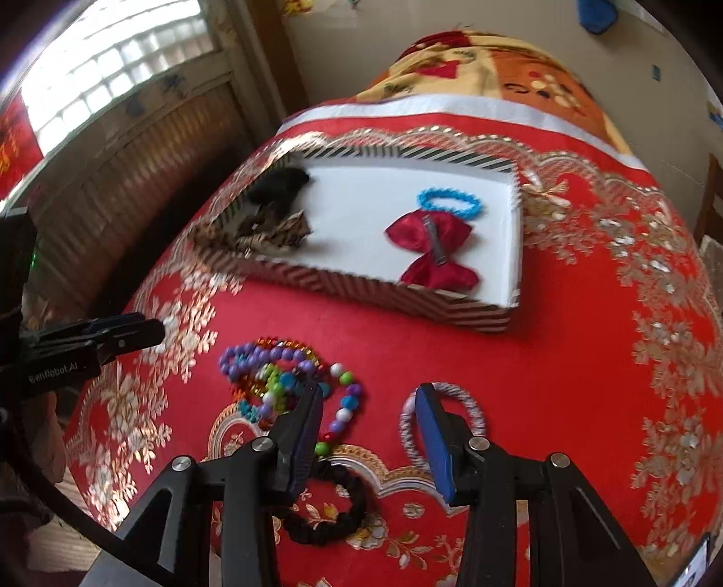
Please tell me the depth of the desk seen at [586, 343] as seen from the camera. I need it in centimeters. 17.0 centimeters
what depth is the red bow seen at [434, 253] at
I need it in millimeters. 216 millimeters
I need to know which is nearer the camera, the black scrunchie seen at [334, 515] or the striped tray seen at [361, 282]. the black scrunchie
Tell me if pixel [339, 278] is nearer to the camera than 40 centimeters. yes
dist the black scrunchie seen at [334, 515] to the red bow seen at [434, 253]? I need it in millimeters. 206 millimeters
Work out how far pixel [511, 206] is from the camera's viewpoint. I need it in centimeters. 24.4 centimeters
